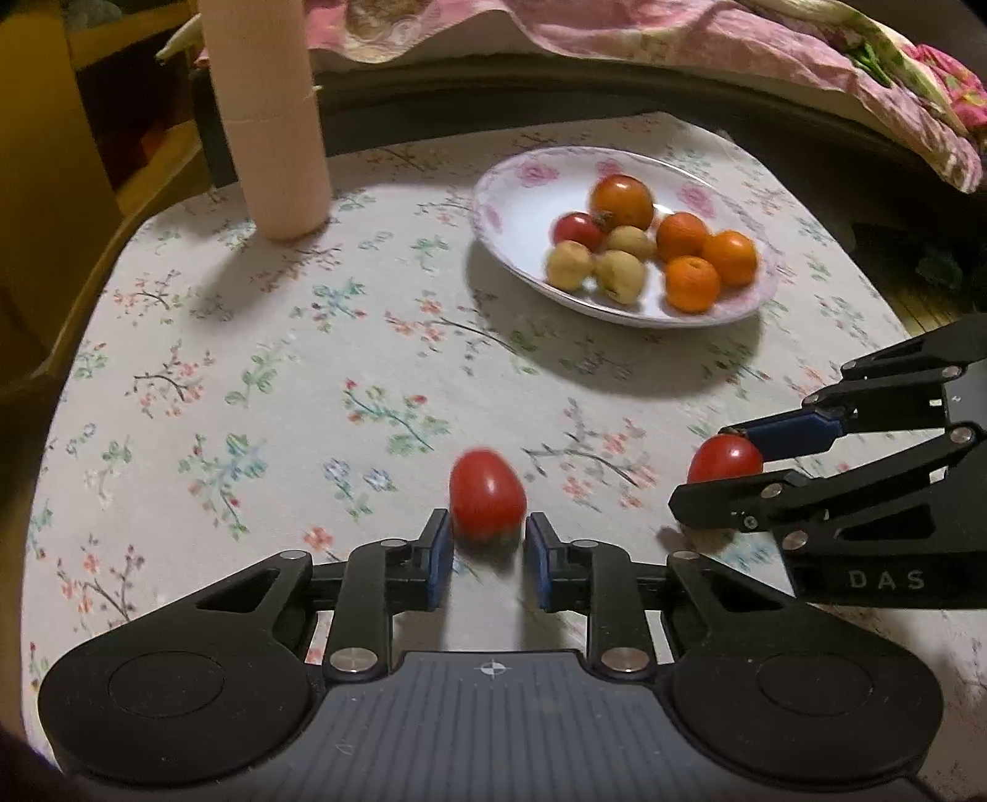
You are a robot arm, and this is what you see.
Can you estimate how wide the red tomato actually is? Report lengths in inches. Roughly is fine.
~1 inch
Given the red tomato and the worktop, return the one farther from the camera.
the worktop
